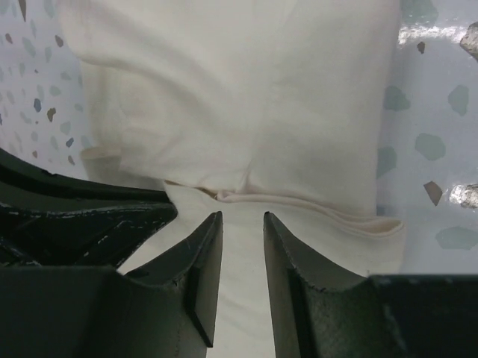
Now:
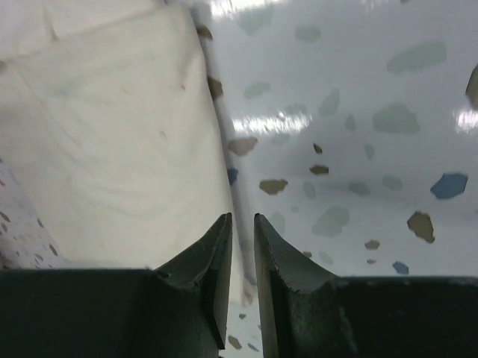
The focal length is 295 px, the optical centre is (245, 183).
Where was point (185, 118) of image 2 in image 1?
hidden
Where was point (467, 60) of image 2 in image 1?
out of view
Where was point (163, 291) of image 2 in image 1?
on the gripper
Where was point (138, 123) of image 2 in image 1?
hidden
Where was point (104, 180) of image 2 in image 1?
hidden
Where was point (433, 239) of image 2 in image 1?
out of view
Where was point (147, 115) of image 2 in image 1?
hidden
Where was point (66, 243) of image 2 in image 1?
hidden
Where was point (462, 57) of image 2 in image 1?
out of view
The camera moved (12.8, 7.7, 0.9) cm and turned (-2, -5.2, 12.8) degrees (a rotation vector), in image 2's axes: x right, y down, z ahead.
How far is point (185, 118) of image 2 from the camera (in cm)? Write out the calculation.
In image 1: hidden, so can't triangulate
Depth by eye ≈ 18.2 cm
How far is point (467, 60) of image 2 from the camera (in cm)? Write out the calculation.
In image 1: out of view, so can't triangulate
Depth by eye ≈ 11.1 cm
